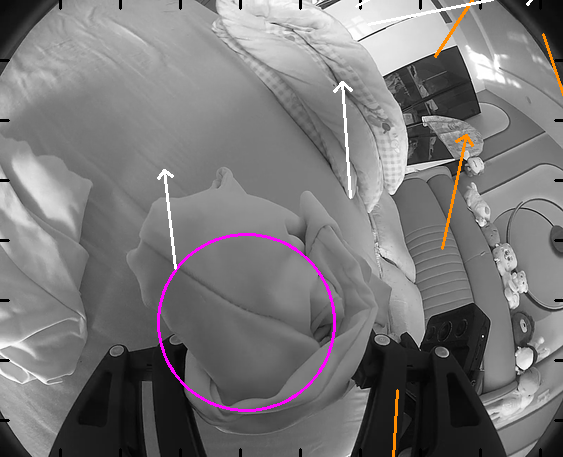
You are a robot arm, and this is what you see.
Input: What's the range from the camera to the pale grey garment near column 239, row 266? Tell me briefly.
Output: About 81 mm from the camera.
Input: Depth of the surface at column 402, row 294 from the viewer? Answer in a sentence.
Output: It's roughly 719 mm from the lens.
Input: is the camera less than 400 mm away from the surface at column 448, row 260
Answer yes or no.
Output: no
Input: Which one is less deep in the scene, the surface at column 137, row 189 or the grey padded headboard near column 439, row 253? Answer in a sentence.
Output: It's the surface at column 137, row 189.
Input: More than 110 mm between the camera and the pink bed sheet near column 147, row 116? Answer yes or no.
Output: yes
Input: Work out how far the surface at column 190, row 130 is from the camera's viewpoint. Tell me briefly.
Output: Approximately 266 mm.
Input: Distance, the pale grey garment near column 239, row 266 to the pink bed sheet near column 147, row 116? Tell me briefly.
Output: Roughly 267 mm.
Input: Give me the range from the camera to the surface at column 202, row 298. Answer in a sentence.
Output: It's roughly 72 mm from the lens.
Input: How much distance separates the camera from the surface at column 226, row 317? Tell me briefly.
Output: Close to 74 mm.
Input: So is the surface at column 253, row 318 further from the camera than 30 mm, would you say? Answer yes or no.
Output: yes
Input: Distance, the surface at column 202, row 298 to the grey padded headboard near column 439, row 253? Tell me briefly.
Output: roughly 1230 mm
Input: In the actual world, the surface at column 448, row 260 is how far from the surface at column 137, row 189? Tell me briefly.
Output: About 1252 mm apart.
